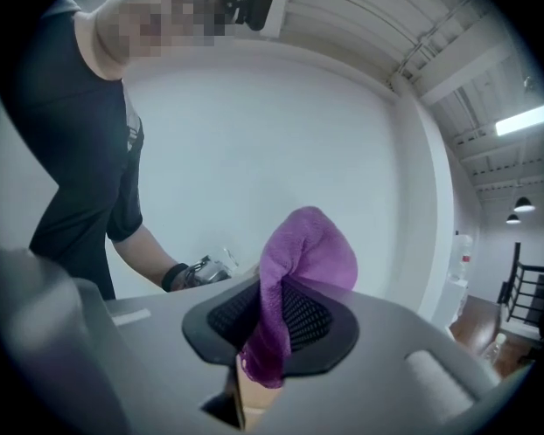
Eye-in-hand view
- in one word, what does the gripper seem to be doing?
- grasping
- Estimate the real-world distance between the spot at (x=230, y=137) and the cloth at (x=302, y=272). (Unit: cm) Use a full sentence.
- As the crow flies, the spot at (x=230, y=137) to the cloth at (x=302, y=272) is 71cm.
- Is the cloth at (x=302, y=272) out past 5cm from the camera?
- yes
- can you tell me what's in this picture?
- a gripper with dark textured fingers has a purple cloth, while a person in a dark short-sleeved top stands on the left in a white-walled room.
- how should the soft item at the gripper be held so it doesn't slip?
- pinch a thick fold firmly
